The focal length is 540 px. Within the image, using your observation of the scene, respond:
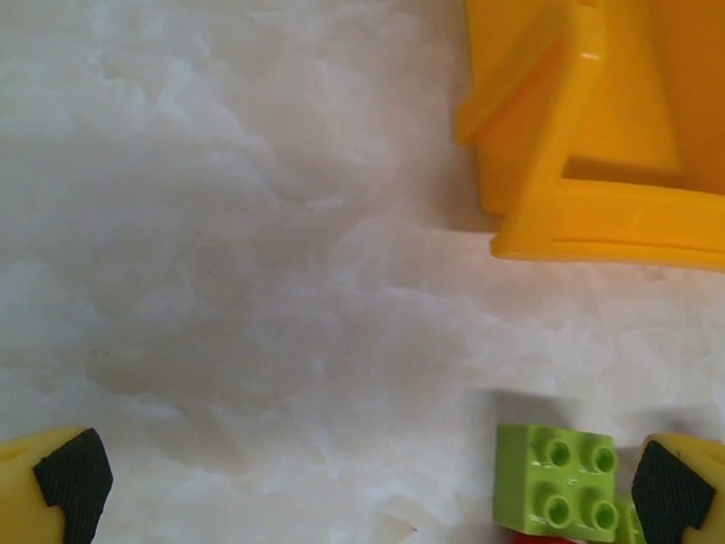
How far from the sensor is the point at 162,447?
155 mm

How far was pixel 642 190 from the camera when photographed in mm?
171

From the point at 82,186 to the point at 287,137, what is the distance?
6.9 cm

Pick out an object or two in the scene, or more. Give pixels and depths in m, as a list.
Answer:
- lime brick (558,479): 0.165 m

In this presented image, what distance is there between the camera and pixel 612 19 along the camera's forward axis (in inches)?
9.78

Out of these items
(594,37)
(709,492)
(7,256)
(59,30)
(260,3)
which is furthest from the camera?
(260,3)

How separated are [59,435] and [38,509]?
1.2 centimetres

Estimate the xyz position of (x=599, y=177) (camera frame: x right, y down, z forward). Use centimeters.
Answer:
(9.9, -4.0, 22.2)

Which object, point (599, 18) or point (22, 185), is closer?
point (599, 18)

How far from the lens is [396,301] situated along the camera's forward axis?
18.6cm

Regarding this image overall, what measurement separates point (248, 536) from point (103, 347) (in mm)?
69

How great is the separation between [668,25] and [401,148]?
15.1 cm

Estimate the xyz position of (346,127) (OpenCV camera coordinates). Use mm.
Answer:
(-6, -53, 198)

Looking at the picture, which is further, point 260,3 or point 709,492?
point 260,3

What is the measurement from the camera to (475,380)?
187mm

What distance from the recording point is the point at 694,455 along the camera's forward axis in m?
0.080

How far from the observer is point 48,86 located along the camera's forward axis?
172 millimetres

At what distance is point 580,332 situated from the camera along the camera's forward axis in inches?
8.00
